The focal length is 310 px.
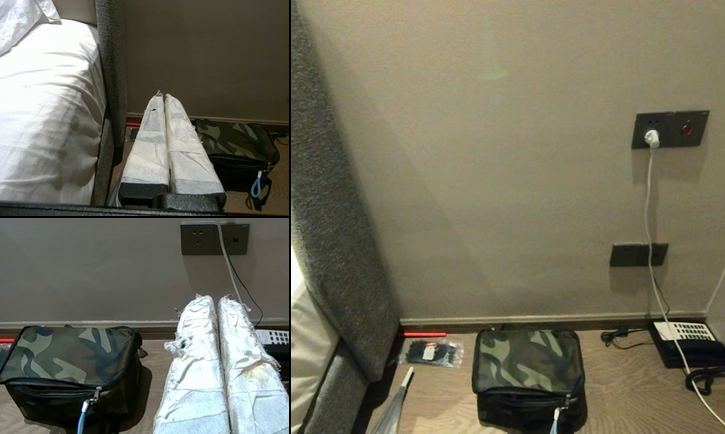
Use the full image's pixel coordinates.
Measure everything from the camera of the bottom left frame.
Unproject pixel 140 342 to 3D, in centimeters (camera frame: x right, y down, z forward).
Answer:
(-0.8, 4.6, 85.9)

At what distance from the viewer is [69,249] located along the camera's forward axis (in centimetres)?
86.6

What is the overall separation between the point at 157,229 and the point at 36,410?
21.86 inches

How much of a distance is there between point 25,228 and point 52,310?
0.28 m

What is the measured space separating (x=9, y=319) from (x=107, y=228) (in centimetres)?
49.9

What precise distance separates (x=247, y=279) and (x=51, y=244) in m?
0.55

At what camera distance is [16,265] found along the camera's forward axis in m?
0.93

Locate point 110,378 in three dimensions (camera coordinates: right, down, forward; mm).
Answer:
(-77, 123, 743)

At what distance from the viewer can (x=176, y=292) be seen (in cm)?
92.4

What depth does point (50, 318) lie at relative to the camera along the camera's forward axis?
1.06m

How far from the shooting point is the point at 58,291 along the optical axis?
0.98m

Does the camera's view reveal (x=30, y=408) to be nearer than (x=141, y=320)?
Yes

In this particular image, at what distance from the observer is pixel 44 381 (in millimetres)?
756

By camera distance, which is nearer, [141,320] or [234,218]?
[234,218]

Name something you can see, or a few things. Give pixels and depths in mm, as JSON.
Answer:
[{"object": "camouflage bag", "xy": [67, 355], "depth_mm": 809}]

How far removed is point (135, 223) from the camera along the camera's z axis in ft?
2.58

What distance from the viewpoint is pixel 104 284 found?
0.94 metres
